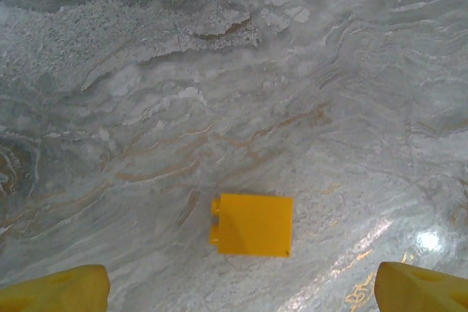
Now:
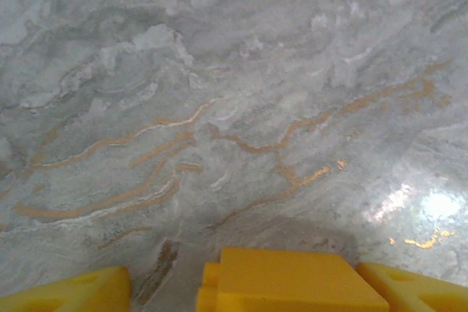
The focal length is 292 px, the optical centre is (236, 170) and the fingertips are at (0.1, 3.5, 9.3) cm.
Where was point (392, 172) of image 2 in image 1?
[306, 155]
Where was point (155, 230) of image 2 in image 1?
[187, 185]
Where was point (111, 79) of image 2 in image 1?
[167, 111]
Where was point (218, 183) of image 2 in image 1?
[219, 161]
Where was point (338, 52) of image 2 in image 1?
[276, 98]
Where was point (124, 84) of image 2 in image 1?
[174, 114]
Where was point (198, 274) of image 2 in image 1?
[209, 208]
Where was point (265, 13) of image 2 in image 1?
[241, 81]
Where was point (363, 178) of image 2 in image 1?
[292, 158]
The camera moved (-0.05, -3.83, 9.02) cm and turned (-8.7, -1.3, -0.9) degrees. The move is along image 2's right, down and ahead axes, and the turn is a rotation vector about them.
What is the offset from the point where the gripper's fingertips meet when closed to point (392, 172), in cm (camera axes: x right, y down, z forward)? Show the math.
Same point in image 1: (306, 155)
Lens distortion: small
With the camera's turn undone = (306, 155) rotated by (8.7, 1.3, 0.9) degrees = (315, 111)
Parallax in x = 315 - 392 = -77 px
Pixels from centre = 315 - 236 = 79 px
Depth = (focal length × move right - pixels from centre × move ahead) / parallax = (292 × (-0.05) - 79 × 9.02) / (-77) = (-14.6 - 712.58) / (-77) = -727.18 / (-77) = 9.4 cm
Right of the camera = (x - centre x) × depth / focal length = (392 - 236) × 9.4 / 292 = 5.0 cm
Down from the camera = (y - centre y) × depth / focal length = (172 - 170) × 9.4 / 292 = 0.1 cm
From the fingertips = (right, down, depth) - fingertips = (5.0, 0.1, 9.4) - (0.1, 3.5, 9.3) = (4.9, -3.4, 0.1) cm
Between the fingers? no
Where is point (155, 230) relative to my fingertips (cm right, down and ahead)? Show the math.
Same point in image 1: (187, 185)
Lens distortion: small
With the camera's turn undone = (187, 185) rotated by (8.7, 1.3, 0.9) degrees = (194, 140)
Parallax in y = 140 - 230 = -90 px
Pixels from centre = 140 - 170 = -30 px
Depth = (focal length × move down - pixels from centre × move ahead) / parallax = (292 × (-3.83) - (-30) × 9.02) / (-90) = (-1118.36 - (-270.6)) / (-90) = -847.76 / (-90) = 9.4 cm
Right of the camera = (x - centre x) × depth / focal length = (155 - 236) × 9.4 / 292 = -2.6 cm
Down from the camera = (y - centre y) × depth / focal length = (230 - 170) × 9.4 / 292 = 1.9 cm
From the fingertips = (right, down, depth) - fingertips = (-2.6, 1.9, 9.4) - (0.1, 3.5, 9.3) = (-2.7, -1.6, 0.1) cm
Between the fingers? maybe
